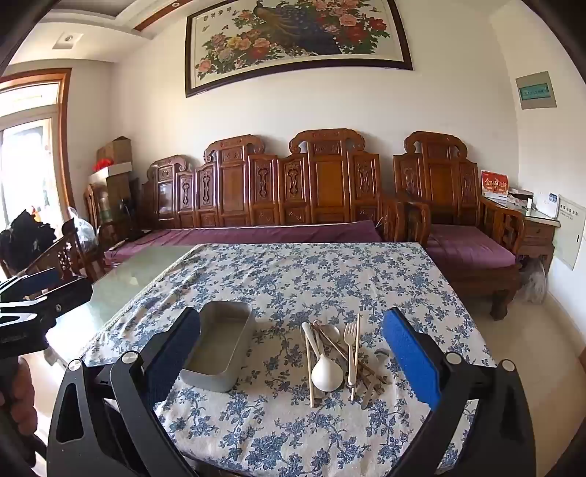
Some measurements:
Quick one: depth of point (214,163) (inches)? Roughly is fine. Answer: 64
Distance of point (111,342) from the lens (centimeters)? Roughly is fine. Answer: 41
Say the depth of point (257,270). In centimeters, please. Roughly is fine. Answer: 74
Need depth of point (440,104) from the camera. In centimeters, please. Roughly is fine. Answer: 113
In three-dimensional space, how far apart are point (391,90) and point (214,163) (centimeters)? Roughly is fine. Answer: 145
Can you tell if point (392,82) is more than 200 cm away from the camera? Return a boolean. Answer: false
